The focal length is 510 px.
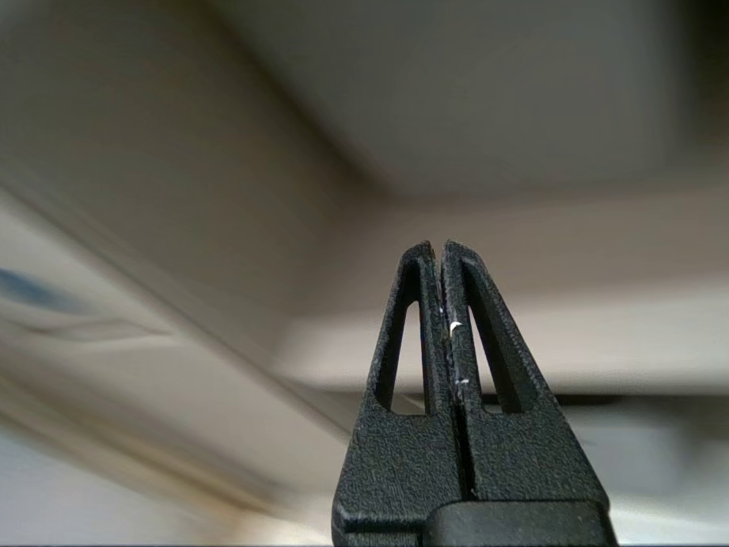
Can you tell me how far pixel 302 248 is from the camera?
623mm

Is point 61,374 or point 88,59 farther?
point 61,374

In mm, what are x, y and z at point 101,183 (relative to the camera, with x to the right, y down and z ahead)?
(-221, -77, 453)

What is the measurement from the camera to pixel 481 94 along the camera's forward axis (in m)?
0.409

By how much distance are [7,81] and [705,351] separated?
533mm

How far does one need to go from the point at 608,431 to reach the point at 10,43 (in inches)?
23.38

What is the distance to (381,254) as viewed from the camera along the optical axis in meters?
0.589

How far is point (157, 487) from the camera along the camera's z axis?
3.144 feet

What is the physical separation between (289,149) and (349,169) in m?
0.105

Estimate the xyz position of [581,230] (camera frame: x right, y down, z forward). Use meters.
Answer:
(0.190, -0.037, 0.439)

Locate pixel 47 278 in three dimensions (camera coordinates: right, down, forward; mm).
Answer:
(-296, 4, 506)

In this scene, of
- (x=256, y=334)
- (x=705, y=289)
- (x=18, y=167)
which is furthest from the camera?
(x=256, y=334)

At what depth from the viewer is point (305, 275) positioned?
620 mm

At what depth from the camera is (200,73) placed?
1.776 feet

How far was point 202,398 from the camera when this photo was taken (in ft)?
2.228

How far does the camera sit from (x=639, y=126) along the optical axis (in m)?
0.375

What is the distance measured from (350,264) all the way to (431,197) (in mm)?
122

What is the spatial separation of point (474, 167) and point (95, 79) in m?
0.346

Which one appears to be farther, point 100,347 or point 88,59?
point 100,347

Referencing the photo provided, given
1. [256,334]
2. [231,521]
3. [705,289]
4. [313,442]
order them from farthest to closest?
[231,521], [313,442], [256,334], [705,289]

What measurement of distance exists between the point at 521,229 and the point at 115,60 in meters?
0.398

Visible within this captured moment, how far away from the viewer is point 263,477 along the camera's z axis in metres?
1.010

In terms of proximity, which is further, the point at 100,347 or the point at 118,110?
the point at 100,347
